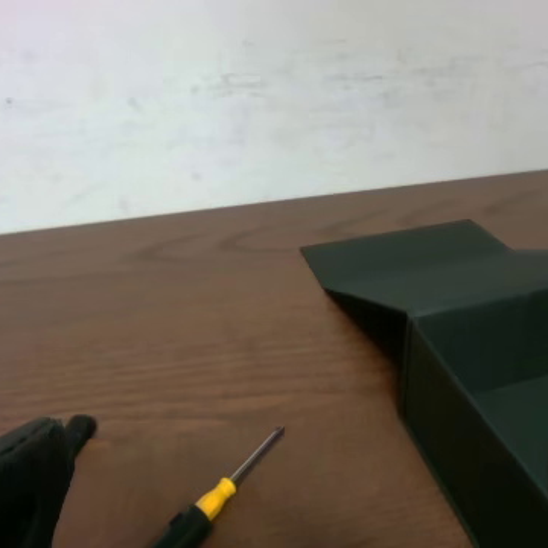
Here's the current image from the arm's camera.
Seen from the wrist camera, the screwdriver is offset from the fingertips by 2.4 inches to the left.
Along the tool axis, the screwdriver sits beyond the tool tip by 3.8 inches.
